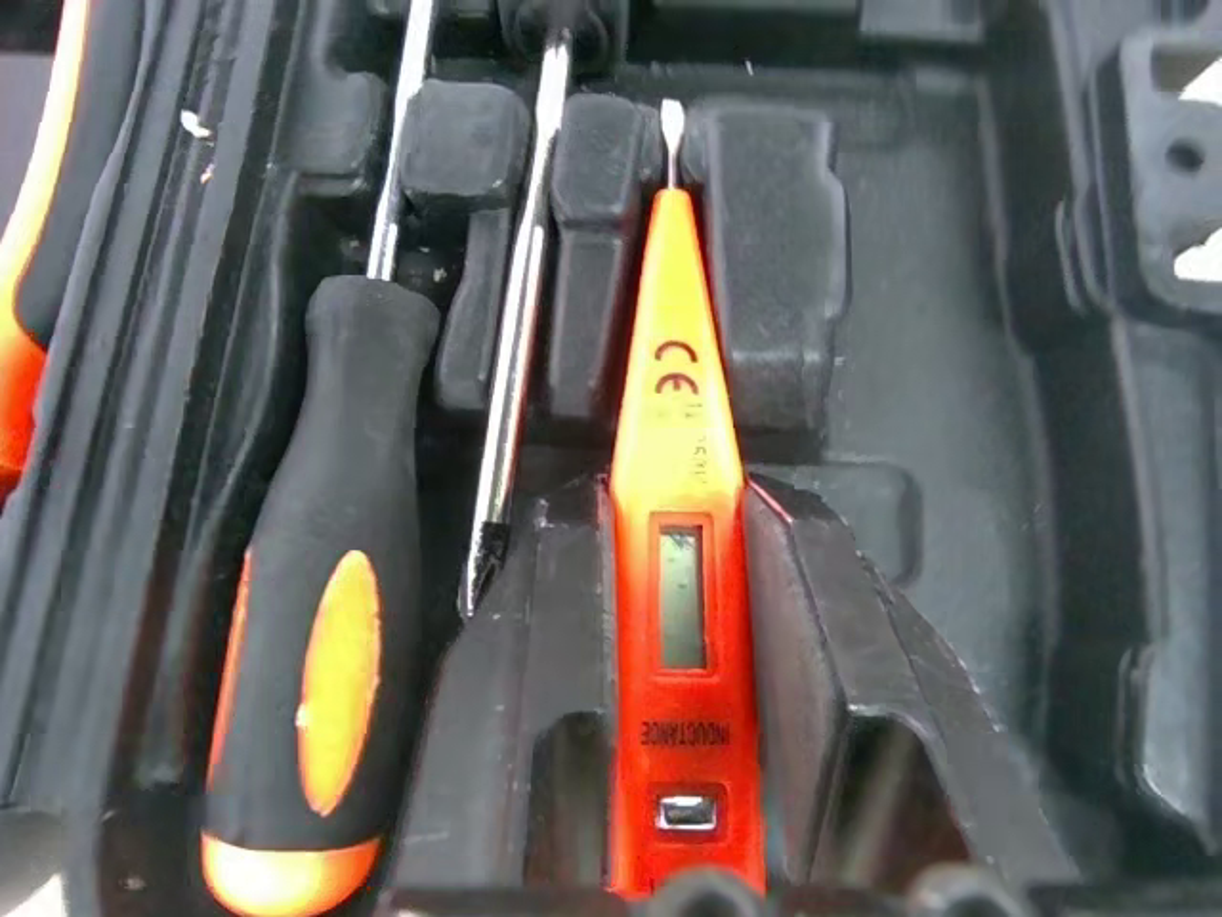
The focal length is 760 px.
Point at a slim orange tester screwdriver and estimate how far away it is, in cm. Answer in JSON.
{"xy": [680, 575], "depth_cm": 8.7}
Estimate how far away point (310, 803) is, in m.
0.088
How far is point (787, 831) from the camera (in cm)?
7.1
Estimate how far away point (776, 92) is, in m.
0.127
